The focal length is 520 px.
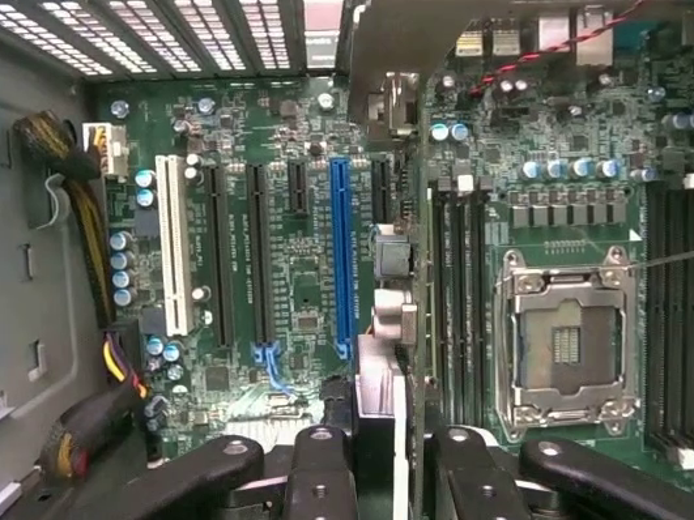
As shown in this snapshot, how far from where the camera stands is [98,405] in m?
0.20

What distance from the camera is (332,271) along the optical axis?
0.848 feet

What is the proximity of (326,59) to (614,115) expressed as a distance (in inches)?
5.93

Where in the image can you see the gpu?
(377, 359)

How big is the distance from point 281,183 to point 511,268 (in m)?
0.12

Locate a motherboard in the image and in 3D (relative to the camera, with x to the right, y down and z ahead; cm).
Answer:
(560, 177), at (10.8, -4.2, 25.9)

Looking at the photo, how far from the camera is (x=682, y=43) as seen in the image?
23.5cm

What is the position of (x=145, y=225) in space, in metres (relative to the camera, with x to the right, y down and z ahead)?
(-0.097, -0.017, 0.247)

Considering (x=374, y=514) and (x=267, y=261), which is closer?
(x=374, y=514)

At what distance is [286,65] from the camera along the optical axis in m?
0.23

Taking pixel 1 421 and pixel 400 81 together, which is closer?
pixel 400 81

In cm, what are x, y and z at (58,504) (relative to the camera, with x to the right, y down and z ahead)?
(-9.8, 8.3, 17.5)

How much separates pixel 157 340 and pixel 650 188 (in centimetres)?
25.9

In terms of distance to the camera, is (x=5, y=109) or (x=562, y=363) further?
(x=562, y=363)

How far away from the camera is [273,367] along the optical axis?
0.807 ft

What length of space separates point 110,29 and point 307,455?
0.521 feet

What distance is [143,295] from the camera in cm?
25.4

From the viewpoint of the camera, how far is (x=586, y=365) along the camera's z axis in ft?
0.88

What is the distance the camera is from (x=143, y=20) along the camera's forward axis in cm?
16.9
